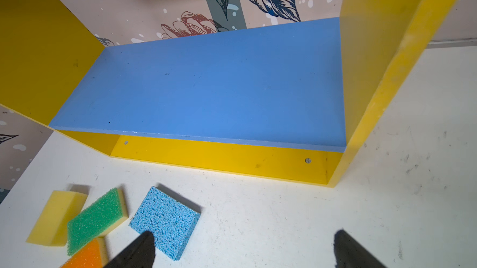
Q1. Along the gripper's axis, how far is the orange-topped sponge @ <88, 260> ahead of the jaws?
Options: 42.1 cm | 24.1 cm | 13.8 cm | 73.4 cm
A1. 13.8 cm

Q2. From fingertips to the blue sponge @ <163, 217>, what's the distance?
Options: 14.9 cm | 29.4 cm
A2. 29.4 cm

Q3. To grab the green-topped sponge @ <104, 215>, do I steer left or right?
Options: right | left
A3. left

Q4. From the wrist camera view, is the orange-topped sponge @ <88, 260> on the gripper's left side?
Options: No | Yes
A4. Yes

Q5. Forward distance along the tool axis, fingertips to the green-topped sponge @ <104, 215>?
Options: 19.7 cm | 67.6 cm | 29.7 cm | 44.8 cm
A5. 19.7 cm

